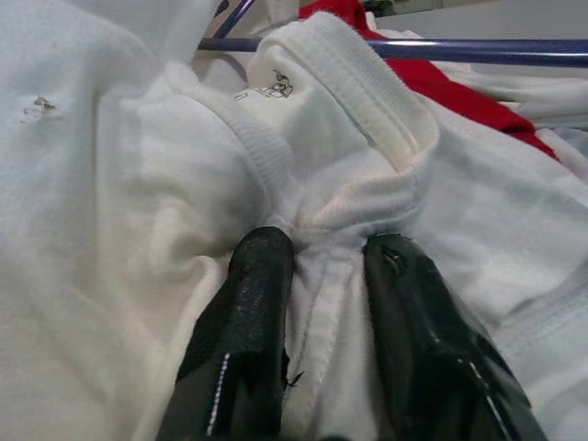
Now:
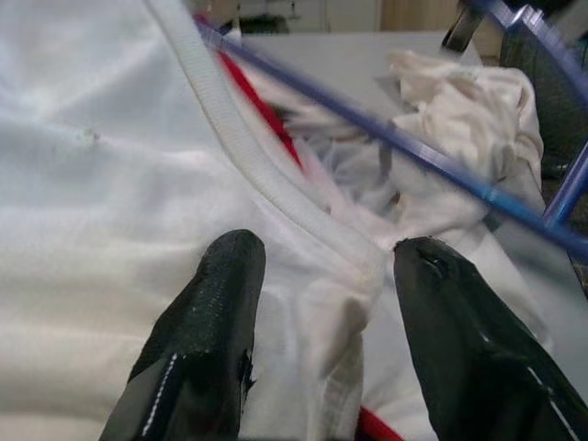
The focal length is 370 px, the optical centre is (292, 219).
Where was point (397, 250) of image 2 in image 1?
on the gripper
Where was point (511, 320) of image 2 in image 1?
on the gripper
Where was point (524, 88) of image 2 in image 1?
out of view
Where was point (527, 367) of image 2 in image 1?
on the gripper
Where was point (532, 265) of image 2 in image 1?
out of view
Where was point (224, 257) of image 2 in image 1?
on the gripper
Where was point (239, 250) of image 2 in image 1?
on the gripper
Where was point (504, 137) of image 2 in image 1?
out of view
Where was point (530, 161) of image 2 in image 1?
out of view
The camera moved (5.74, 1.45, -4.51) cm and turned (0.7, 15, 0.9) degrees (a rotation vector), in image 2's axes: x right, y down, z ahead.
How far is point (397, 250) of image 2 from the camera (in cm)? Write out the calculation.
In image 1: it moves with the camera, so can't triangulate
Estimated depth ≈ 9.8 cm
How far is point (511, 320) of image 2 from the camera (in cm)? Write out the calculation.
In image 1: it moves with the camera, so can't triangulate
Estimated depth ≈ 6.5 cm
